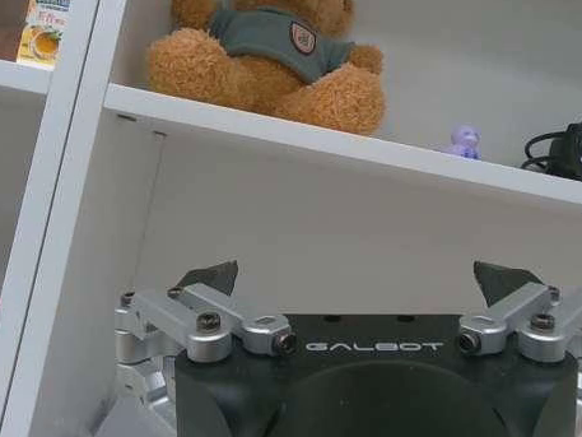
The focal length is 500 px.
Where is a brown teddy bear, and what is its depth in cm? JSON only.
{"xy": [266, 56], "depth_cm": 47.6}
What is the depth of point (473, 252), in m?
0.627
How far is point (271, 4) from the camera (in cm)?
51.3
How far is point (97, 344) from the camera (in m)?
0.468
